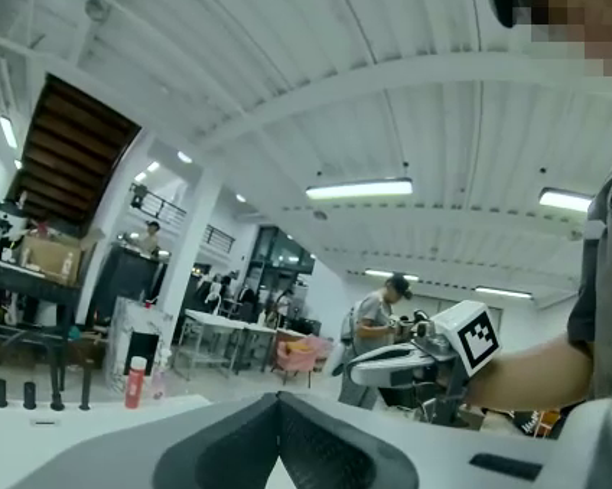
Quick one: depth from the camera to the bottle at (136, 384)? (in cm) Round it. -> 56 cm
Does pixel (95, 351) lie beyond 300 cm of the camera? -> No
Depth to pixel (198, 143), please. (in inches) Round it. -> 95 in
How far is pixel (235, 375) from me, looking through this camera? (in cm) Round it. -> 271 cm
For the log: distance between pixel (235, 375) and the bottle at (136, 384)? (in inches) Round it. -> 102 in
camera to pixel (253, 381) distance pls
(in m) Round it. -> 2.73 m
